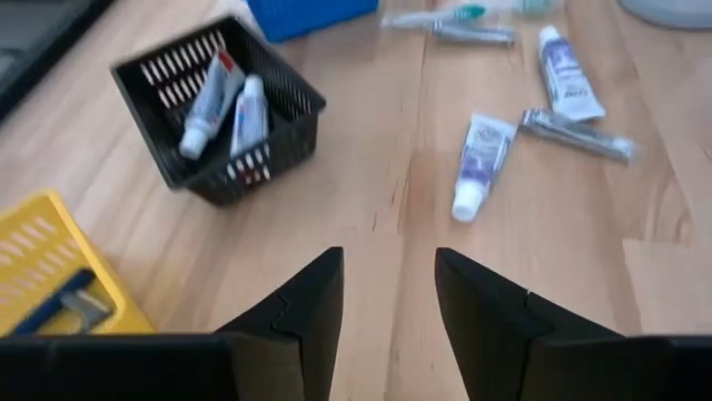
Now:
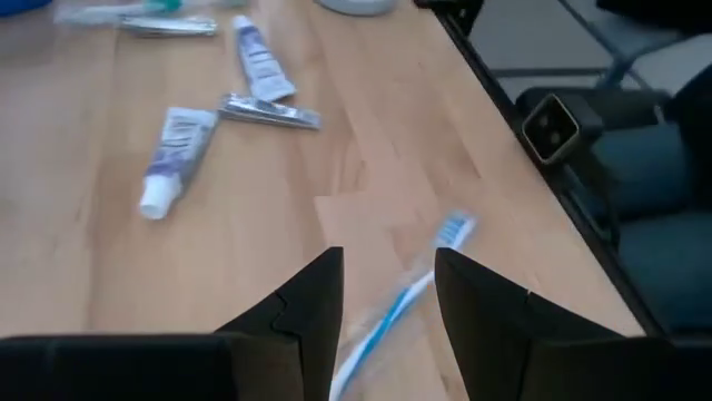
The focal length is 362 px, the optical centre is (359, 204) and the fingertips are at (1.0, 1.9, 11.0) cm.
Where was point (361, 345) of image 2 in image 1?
out of view
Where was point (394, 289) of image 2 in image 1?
out of view
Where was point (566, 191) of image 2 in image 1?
out of view
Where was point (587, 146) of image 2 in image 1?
out of view
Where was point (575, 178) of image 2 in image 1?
out of view
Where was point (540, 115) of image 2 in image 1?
out of view
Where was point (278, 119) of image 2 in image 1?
[582, 143]
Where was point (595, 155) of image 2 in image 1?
out of view
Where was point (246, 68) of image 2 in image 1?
[550, 83]
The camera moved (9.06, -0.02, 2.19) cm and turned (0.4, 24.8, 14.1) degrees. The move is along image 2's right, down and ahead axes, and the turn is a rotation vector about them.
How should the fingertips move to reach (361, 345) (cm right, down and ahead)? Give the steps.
Match in image 1: out of view, so can't triangulate
Estimated depth ≈ 20.4 cm
Right of the camera = (x - centre x) · depth / focal length = (361 - 359) · 20.4 / 362 = 0.1 cm
Down from the camera = (y - centre y) · depth / focal length = (345 - 204) · 20.4 / 362 = 7.9 cm
Offset = (right, down, depth) - fingertips = (0.1, 7.9, 20.4) - (1.0, 1.9, 11.0) = (-0.9, 6.0, 9.4) cm
If I closed now, would that point be between the fingertips? no
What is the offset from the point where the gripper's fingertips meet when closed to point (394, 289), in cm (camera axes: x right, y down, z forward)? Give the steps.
Match in image 1: out of view, so can't triangulate
Estimated depth ≈ 23.0 cm
Right of the camera = (x - centre x) · depth / focal length = (394 - 359) · 23.0 / 362 = 2.2 cm
Down from the camera = (y - centre y) · depth / focal length = (289 - 204) · 23.0 / 362 = 5.4 cm
Offset = (right, down, depth) - fingertips = (2.2, 5.4, 23.0) - (1.0, 1.9, 11.0) = (1.2, 3.5, 12.0) cm
If I closed now, would that point be between the fingertips? no
